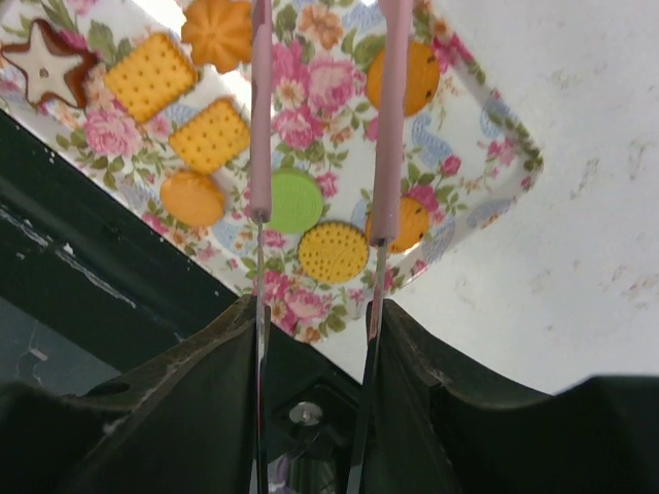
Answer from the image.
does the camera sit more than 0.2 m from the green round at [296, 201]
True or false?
true

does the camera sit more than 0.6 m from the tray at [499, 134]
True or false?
false

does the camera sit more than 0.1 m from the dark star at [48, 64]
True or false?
true

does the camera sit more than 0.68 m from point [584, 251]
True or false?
false

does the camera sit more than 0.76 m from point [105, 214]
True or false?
false

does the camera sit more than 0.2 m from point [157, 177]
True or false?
true

